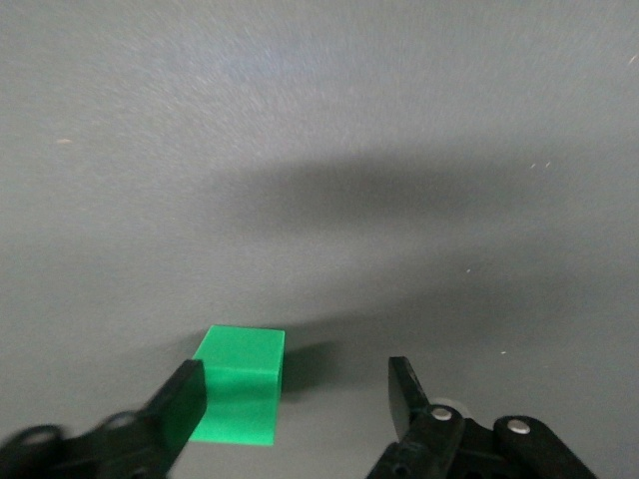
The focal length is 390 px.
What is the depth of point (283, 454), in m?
0.194
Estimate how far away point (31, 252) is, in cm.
16.6
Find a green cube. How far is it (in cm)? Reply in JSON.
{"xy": [243, 358], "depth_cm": 15.4}
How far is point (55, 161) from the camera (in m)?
0.157
